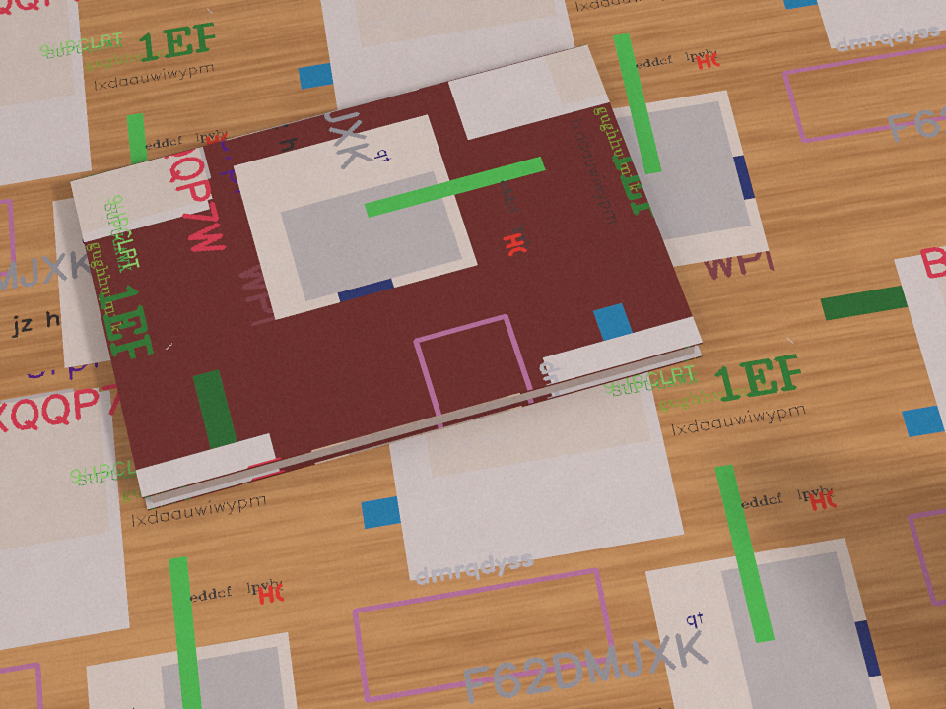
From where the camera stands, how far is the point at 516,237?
0.705 meters

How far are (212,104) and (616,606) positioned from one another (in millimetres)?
227

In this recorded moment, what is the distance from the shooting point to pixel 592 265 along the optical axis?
69.8 cm

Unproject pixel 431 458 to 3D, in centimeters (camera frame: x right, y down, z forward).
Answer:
(-1.3, 3.2, 67.8)

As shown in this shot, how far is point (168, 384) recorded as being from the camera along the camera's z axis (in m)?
0.686

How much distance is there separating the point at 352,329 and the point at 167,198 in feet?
0.264

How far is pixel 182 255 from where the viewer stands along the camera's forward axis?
0.709 meters

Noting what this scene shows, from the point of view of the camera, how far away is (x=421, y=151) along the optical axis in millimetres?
723

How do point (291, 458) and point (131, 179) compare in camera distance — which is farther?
point (131, 179)

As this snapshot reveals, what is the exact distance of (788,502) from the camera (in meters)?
0.663

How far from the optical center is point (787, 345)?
0.690 m

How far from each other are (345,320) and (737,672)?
16.4 centimetres

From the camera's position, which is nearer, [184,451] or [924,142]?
[184,451]

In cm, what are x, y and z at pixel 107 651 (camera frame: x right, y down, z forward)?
(-10.7, 8.7, 65.4)

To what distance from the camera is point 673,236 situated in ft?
2.336

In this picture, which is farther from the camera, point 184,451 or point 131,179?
point 131,179

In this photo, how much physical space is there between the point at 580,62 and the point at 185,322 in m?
0.158

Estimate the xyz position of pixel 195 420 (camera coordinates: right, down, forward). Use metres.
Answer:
(-0.085, 0.020, 0.679)

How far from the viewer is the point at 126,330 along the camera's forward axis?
697 millimetres

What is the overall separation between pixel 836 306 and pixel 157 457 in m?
0.215

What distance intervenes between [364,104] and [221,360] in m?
0.104
